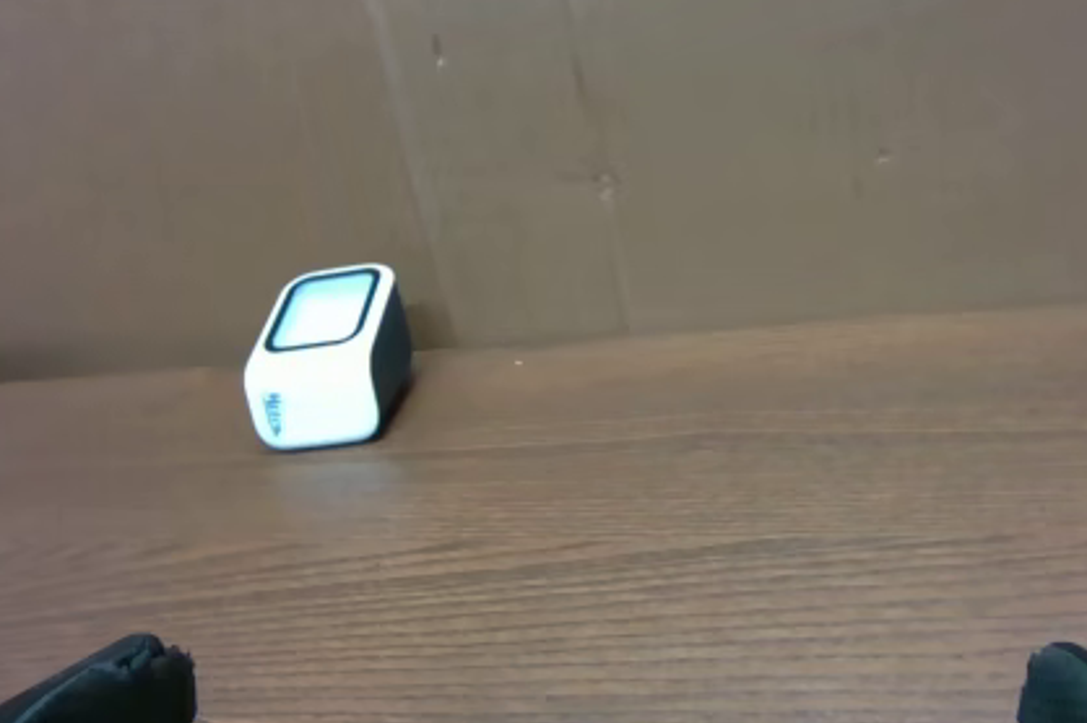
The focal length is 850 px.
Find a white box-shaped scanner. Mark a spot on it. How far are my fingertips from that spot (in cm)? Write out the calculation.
Where the fingertips would meet: at (619, 683), depth ≈ 9.5 cm
White box-shaped scanner: at (326, 378), depth ≈ 54.9 cm
Ahead = object depth - fingertip depth = 54.9 - 9.5 = 45.4 cm
Right of the fingertips ≈ -19.2 cm
Down from the fingertips ≈ -3.2 cm
Distance = sqrt(ahead^2 + right^2 + down^2) = sqrt(45.4^2 + (-19.2)^2 + (-3.2)^2) = 49.4 cm
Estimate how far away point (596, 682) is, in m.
0.341
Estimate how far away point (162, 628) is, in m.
0.423
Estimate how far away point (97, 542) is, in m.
0.510
